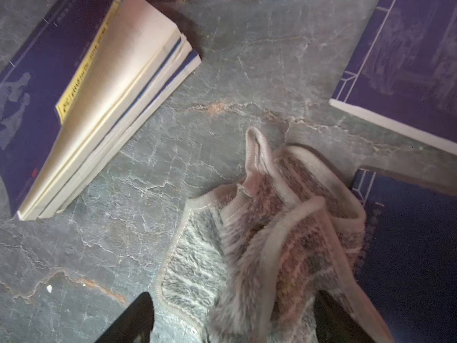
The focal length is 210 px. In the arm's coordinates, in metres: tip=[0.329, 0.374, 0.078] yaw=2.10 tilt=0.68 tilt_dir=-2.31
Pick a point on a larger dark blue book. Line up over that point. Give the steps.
Larger dark blue book: pixel (442, 74)
Where the gripper would land: (237, 300)
Gap right in the picture ≈ 0.125 m
Gap up in the picture ≈ 0.122 m
Picture right, in the arm's axes = (cos(yaw), sin(yaw)) = (cos(2.10), sin(2.10)) = (-0.505, 0.863)
Picture up, in the arm's axes = (-sin(yaw), cos(yaw)) = (-0.863, -0.505)
Move = gap right × picture right + gap up × picture up = 0.125 × (-0.505, 0.863) + 0.122 × (-0.863, -0.505) = (-0.168, 0.046) m
New position = tip + move = (0.329, 0.374) + (-0.168, 0.046) = (0.161, 0.420) m
Distance to move = √((-0.168)² + 0.046²) = 0.174 m
Already lined up (within 0.02 m)? 0.174 ≥ 0.02, so no
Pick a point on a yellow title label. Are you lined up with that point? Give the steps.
Yellow title label: pixel (63, 104)
Where the gripper would land: (237, 300)
Gap right in the picture ≈ -0.150 m
Gap up in the picture ≈ 0.124 m
Picture right, in the arm's axes = (cos(yaw), sin(yaw)) = (cos(2.10), sin(2.10)) = (-0.505, 0.863)
Picture up, in the arm's axes = (-sin(yaw), cos(yaw)) = (-0.863, -0.505)
Move = gap right × picture right + gap up × picture up = -0.150 × (-0.505, 0.863) + 0.124 × (-0.863, -0.505) = (-0.031, -0.192) m
New position = tip + move = (0.329, 0.374) + (-0.031, -0.192) = (0.298, 0.182) m
Distance to move = √((-0.031)² + (-0.192)²) = 0.194 m
Lined up (within 0.02 m)? 0.194 ≥ 0.02, so no
